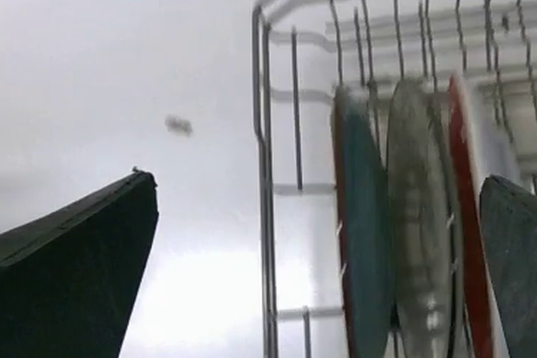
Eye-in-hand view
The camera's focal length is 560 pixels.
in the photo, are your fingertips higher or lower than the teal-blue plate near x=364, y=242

Higher.

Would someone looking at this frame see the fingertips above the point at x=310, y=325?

Yep.

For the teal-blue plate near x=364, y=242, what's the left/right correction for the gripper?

2.0 centimeters to the right.

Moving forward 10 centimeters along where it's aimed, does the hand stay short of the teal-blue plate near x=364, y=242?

Nope.

